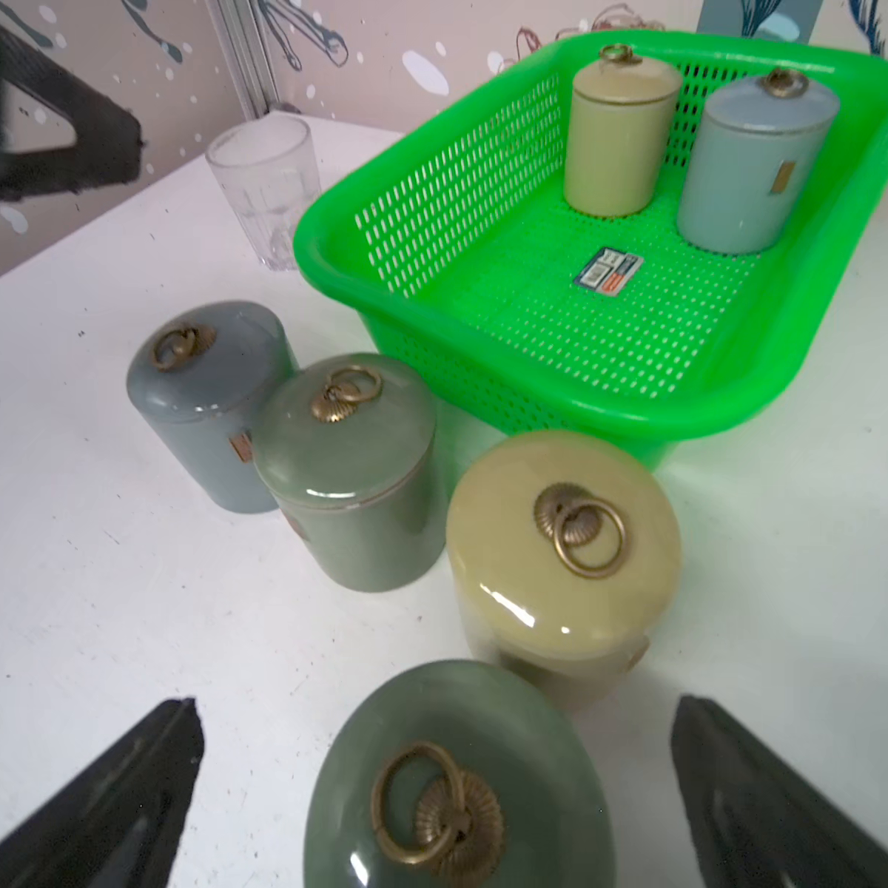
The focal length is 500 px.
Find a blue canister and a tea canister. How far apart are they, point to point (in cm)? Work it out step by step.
Blue canister: pixel (210, 368), depth ≈ 23.2 cm
Tea canister: pixel (767, 118), depth ≈ 31.6 cm
Offset in the image plane ≈ 35.4 cm
Depth offset = 31.6 - 23.2 = 8.4 cm
Distance = √(offset in the image plane² + depth offset²) = √(35.4² + 8.4²) = 36.4 cm
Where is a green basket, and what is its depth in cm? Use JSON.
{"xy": [447, 242], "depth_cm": 38.2}
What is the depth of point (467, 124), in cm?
36.0
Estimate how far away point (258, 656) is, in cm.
24.3
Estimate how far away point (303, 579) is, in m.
0.265
